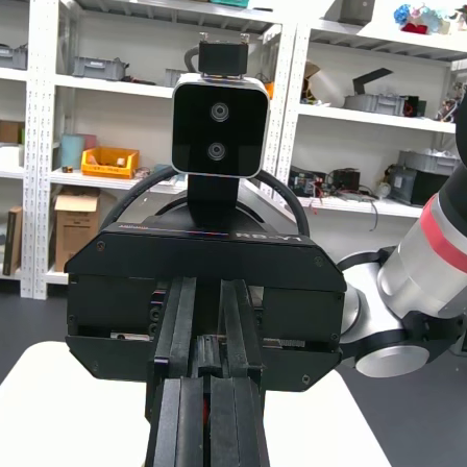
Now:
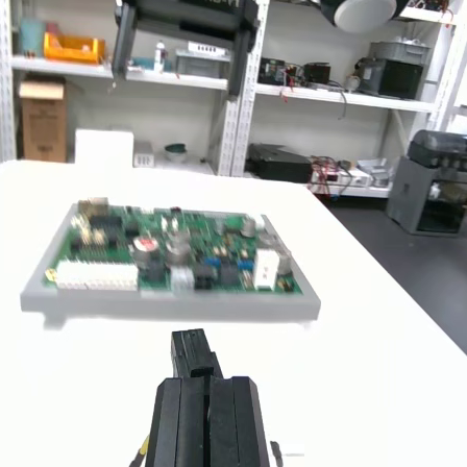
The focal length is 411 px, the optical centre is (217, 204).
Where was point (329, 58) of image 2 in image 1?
[359, 164]
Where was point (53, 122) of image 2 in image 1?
[85, 231]
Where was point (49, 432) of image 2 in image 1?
out of view
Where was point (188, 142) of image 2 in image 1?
hidden
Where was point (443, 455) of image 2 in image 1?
out of view
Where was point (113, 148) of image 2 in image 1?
hidden
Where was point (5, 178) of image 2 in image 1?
[27, 375]
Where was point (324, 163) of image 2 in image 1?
hidden
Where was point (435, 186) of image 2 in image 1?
out of view
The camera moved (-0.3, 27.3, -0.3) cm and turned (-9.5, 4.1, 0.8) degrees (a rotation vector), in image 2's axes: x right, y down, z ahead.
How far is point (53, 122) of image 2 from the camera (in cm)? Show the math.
Match in image 1: (85, 231)
Lens distortion: small
Without the rotation = (85, 231) rotated by (9.5, -4.1, -0.8) degrees = (51, 165)
Shift in y = 165 - 122 = 43 px
Pixels from centre = 165 - 204 = -39 px
Depth = (focal length * move down - pixels from centre * move ahead) / shift = (411 * 27.3 - (-39) * (-0.3)) / 43 = (11220.3 - 11.7) / 43 = 11208.6 / 43 = 260.7 cm
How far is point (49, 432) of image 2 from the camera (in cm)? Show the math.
Match in image 1: out of view, so can't triangulate
Depth: about 33.1 cm
